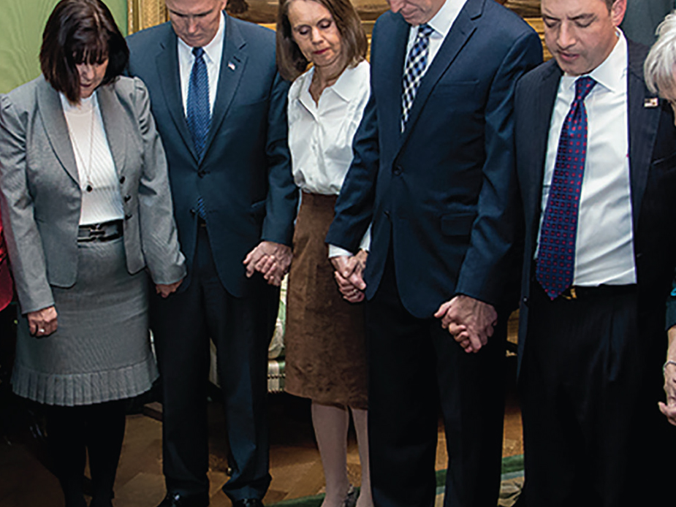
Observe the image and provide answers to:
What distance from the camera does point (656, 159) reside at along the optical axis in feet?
9.58

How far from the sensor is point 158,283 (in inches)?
152

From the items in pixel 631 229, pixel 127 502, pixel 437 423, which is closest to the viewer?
pixel 631 229

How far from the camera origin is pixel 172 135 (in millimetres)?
3897

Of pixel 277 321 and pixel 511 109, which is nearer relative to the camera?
pixel 511 109

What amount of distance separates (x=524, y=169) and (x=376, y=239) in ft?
1.80

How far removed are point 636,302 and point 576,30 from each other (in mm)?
670

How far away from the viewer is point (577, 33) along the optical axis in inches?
115

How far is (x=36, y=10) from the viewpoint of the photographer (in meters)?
5.04

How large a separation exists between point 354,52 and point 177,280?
904mm

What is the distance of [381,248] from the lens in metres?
3.47

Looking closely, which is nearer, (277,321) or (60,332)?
(60,332)

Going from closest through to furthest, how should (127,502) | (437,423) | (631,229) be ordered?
(631,229) → (437,423) → (127,502)

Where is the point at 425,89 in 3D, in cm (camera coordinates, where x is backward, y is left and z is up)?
(-330, -23, 44)

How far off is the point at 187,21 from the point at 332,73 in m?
0.49

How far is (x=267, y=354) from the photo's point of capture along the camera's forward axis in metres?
4.24

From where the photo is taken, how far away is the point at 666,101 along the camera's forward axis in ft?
8.73

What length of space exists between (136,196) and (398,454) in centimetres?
113

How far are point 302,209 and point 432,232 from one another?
0.64 m

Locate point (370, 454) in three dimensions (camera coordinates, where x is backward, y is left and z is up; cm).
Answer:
(-367, -10, -60)

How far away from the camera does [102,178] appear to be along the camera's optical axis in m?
3.69

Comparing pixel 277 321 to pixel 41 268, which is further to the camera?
pixel 277 321

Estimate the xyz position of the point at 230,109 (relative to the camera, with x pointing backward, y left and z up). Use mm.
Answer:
(-3854, 342, 456)
